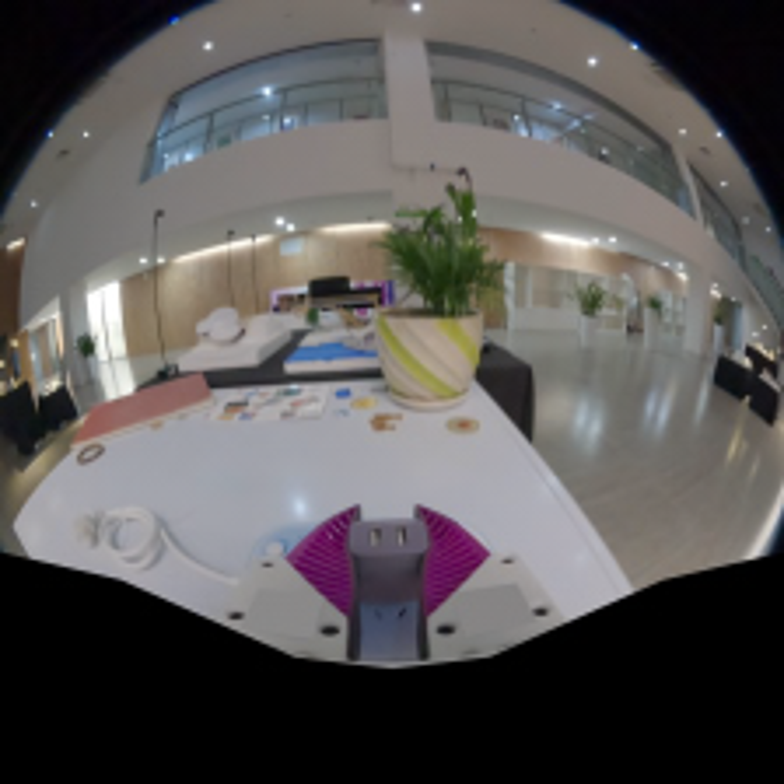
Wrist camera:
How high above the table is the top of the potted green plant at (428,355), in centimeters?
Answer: 34.5
